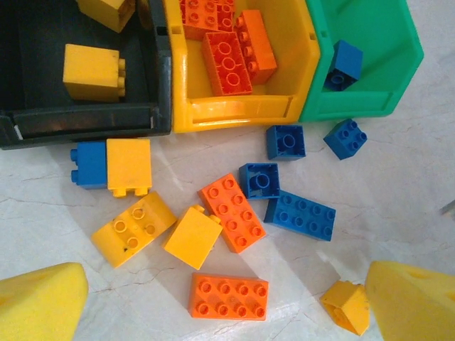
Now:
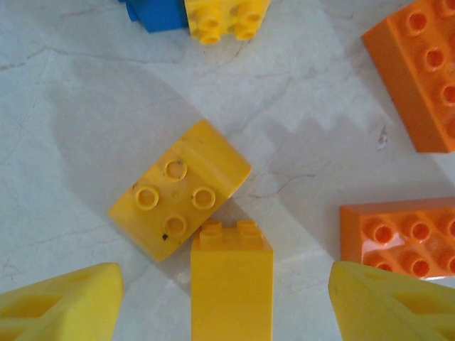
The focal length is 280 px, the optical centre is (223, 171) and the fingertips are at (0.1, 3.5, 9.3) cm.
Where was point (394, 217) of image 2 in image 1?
[213, 279]
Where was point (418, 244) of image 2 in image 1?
[224, 296]
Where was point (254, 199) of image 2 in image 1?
[138, 285]
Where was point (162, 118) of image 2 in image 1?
[82, 238]
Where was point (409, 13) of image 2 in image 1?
[211, 188]
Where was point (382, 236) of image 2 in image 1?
[206, 289]
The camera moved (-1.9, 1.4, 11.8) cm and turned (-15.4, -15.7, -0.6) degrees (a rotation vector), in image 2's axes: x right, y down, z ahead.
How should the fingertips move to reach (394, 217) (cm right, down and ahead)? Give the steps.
Same point in image 1: (213, 279)
Lens distortion: small
Without the rotation = (213, 279) rotated by (15.4, 15.7, 0.6) degrees = (289, 201)
Parallax in x = 289 - 394 = -105 px
Pixels from centre = 289 - 223 = 66 px
Depth = (focal length × move right - pixels from centre × move ahead) / parallax = (280 × (-1.9) - 66 × 11.8) / (-105) = (-532 - 778.8) / (-105) = -1310.8 / (-105) = 12.5 cm
Right of the camera = (x - centre x) × depth / focal length = (394 - 223) × 12.5 / 280 = 7.6 cm
Down from the camera = (y - centre y) × depth / focal length = (217 - 171) × 12.5 / 280 = 2.1 cm
Offset = (right, down, depth) - fingertips = (7.6, 2.1, 12.5) - (0.1, 3.5, 9.3) = (7.5, -1.4, 3.2) cm
Between the fingers? no
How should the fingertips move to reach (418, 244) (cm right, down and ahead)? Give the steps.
Same point in image 1: (224, 296)
Lens distortion: small
Without the rotation = (224, 296) rotated by (15.4, 15.7, 0.6) degrees = (299, 217)
Parallax in x = 299 - 418 = -119 px
Pixels from centre = 299 - 223 = 76 px
Depth = (focal length × move right - pixels from centre × move ahead) / parallax = (280 × (-1.9) - 76 × 11.8) / (-119) = (-532 - 896.8) / (-119) = -1428.8 / (-119) = 12.0 cm
Right of the camera ≈ 8.5 cm
Down from the camera ≈ 3.2 cm
Offset = (right, down, depth) - fingertips = (8.5, 3.2, 12.0) - (0.1, 3.5, 9.3) = (8.4, -0.3, 2.7) cm
Between the fingers? no
